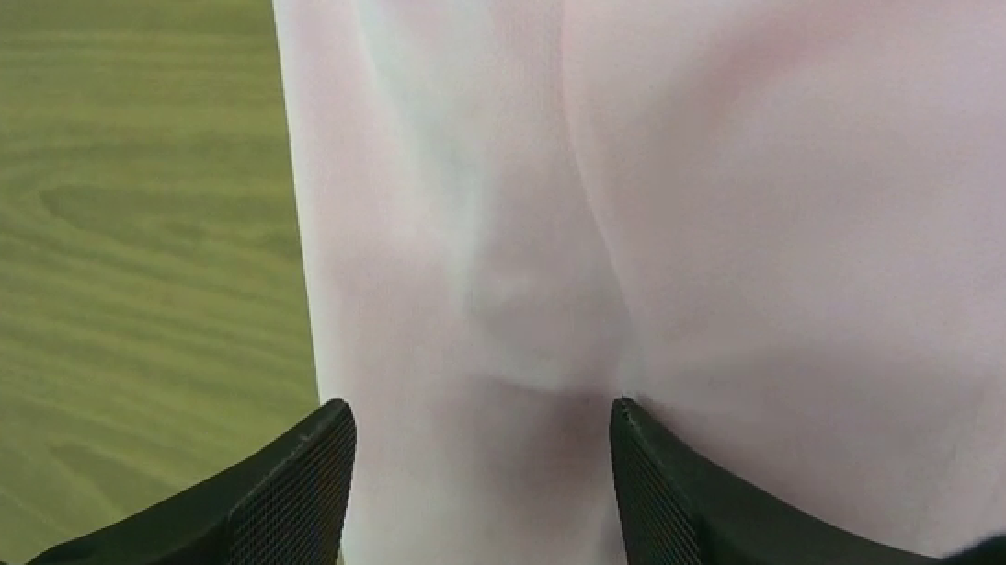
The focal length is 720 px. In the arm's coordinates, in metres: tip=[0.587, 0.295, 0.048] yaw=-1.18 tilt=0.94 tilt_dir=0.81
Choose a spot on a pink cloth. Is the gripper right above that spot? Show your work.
Pink cloth: at (725, 149)
Going straight down, the gripper lands at: (520, 403)
Gap right in the picture ~ 0.046 m
Gap up in the picture ~ 0.052 m
Picture right, in the arm's axes = (cos(yaw), sin(yaw)) = (cos(-1.18), sin(-1.18)) = (0.381, -0.925)
Picture up, in the arm's axes = (-sin(yaw), cos(yaw)) = (0.925, 0.381)
Move = gap right * picture right + gap up * picture up = 0.046 * (0.381, -0.925) + 0.052 * (0.925, 0.381) = (0.066, -0.023) m
Target = tip + move = (0.587, 0.295) + (0.066, -0.023) = (0.653, 0.272) m
Distance to move = sqrt(0.066**2 + (-0.023)**2) = 0.070 m
Lined up (within 0.02 m)? 0.070 >= 0.02, so no
